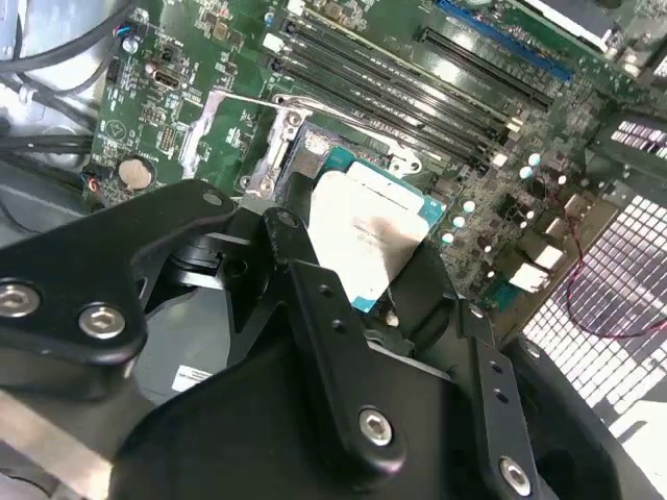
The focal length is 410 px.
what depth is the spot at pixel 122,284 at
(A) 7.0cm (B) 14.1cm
A
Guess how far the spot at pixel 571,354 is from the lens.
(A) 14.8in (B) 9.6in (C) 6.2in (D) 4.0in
B
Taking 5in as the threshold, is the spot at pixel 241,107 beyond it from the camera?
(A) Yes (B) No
A
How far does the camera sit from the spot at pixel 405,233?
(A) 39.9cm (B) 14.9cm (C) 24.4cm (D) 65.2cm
B
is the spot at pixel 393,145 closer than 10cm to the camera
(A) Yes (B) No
B
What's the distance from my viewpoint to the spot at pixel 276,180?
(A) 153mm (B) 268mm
B
